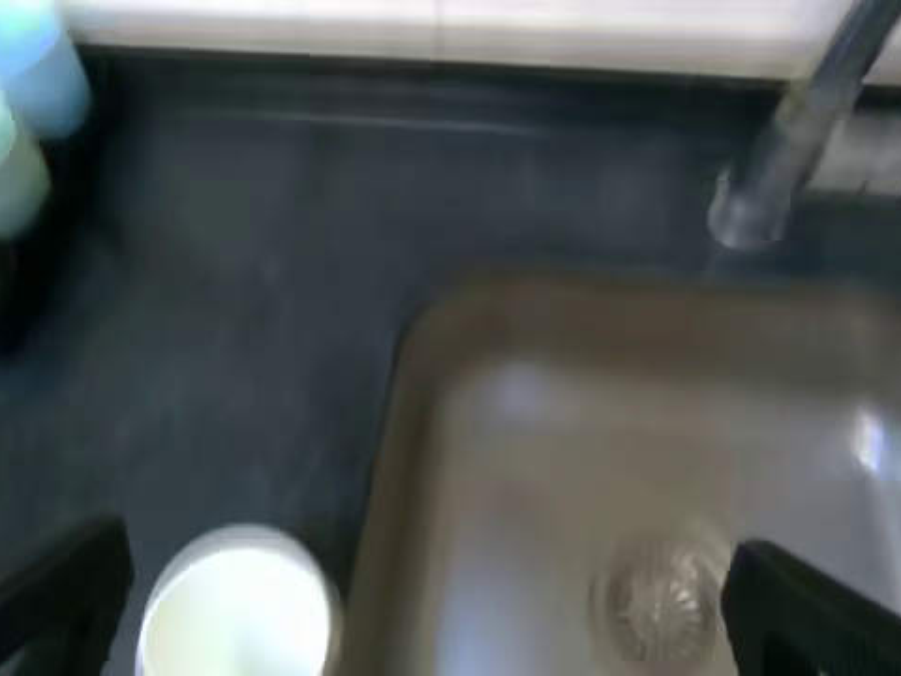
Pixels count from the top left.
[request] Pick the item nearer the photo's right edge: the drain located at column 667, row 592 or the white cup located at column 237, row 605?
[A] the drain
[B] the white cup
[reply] A
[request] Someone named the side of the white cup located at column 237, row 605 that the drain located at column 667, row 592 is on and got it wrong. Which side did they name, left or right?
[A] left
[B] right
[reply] A
